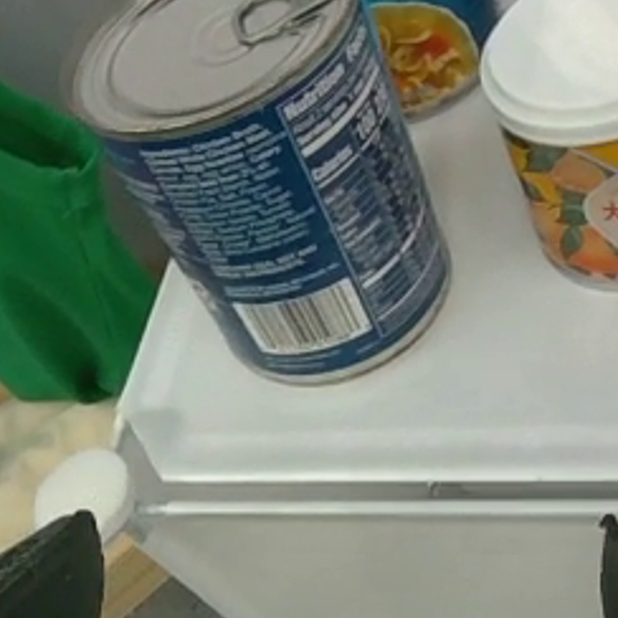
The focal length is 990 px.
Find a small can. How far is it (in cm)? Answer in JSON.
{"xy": [234, 87], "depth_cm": 24.3}
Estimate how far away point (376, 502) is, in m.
0.296
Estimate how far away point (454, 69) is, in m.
0.368
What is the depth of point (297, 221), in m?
0.267
